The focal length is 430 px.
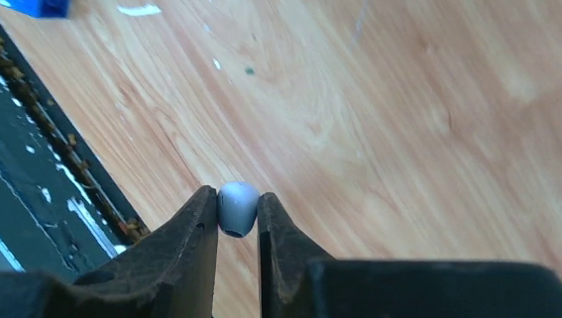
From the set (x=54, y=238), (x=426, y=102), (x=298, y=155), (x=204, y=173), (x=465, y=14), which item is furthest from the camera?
(x=54, y=238)

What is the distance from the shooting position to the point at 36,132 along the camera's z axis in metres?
0.358

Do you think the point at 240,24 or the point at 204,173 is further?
the point at 204,173

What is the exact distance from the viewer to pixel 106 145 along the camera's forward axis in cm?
34.6

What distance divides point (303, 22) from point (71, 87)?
0.643 ft

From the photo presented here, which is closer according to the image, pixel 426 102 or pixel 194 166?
pixel 426 102

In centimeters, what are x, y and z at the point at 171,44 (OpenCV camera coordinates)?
(-8.1, -8.5, 30.9)

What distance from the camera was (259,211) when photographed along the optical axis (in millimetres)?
122

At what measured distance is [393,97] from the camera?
0.290 m

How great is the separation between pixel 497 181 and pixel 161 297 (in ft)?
0.925

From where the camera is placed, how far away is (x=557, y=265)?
30.2cm

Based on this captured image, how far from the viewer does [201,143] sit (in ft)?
1.077

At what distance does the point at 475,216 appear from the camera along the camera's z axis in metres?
0.303

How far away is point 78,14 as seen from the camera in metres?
0.316

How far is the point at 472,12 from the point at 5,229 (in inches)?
17.12

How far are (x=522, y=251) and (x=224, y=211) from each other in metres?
0.254

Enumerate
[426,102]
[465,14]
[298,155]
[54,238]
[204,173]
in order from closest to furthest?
[465,14] < [426,102] < [298,155] < [204,173] < [54,238]

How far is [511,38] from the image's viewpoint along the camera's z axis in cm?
26.5

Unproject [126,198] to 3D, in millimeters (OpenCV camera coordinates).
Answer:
(-133, 34, 358)

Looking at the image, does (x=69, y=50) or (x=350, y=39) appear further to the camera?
(x=69, y=50)

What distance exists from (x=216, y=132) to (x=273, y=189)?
6.2 centimetres

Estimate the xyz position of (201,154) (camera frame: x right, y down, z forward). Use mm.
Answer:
(-63, -4, 331)

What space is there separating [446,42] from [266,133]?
13.5 cm
